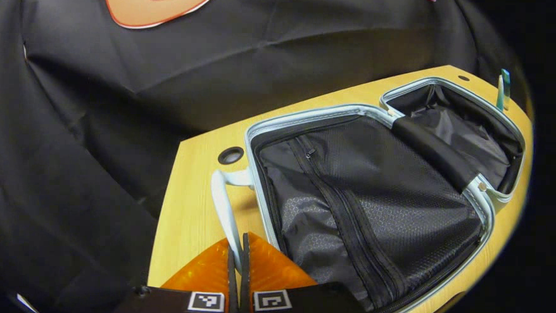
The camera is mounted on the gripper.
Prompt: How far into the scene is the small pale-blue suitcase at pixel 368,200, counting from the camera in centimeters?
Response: 20.5

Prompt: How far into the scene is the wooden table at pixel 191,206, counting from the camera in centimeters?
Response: 28.5

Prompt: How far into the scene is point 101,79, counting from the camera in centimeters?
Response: 28.6

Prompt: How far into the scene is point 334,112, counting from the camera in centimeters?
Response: 30.9

